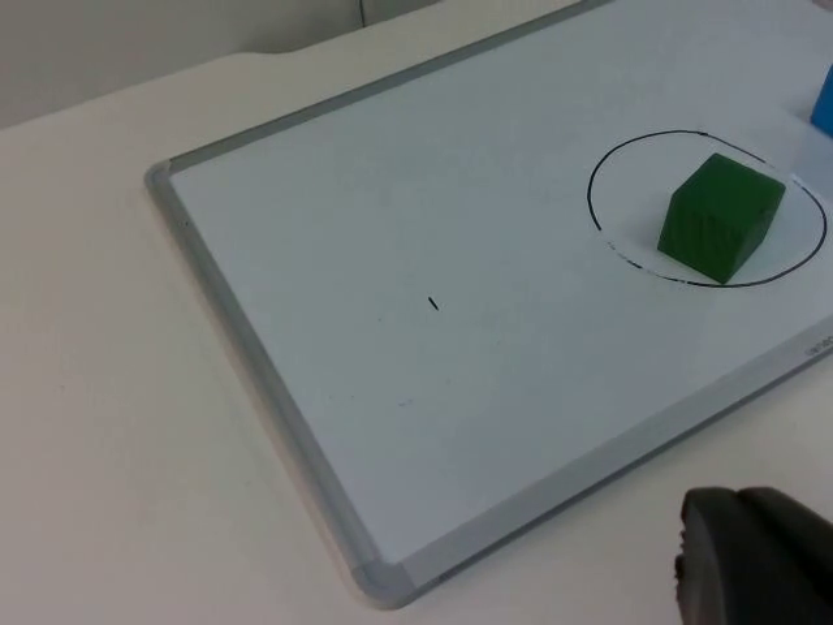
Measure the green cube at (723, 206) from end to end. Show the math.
Physical span ~ 6.9 cm
Endpoints: (692, 269), (744, 165)
Span in pixels = sqrt((744 - 692)**2 + (269 - 165)**2) = 116 px
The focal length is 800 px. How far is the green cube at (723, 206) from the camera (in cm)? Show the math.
Depth = focal length * physical span / span in pixels = 800 * 6.9 / 116 = 47.6 cm
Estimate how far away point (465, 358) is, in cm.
47.6
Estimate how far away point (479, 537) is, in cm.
40.4
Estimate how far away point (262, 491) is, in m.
0.430
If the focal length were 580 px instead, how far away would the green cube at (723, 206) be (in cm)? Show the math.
Depth = focal length * physical span / span in pixels = 580 * 6.9 / 116 = 34.5 cm
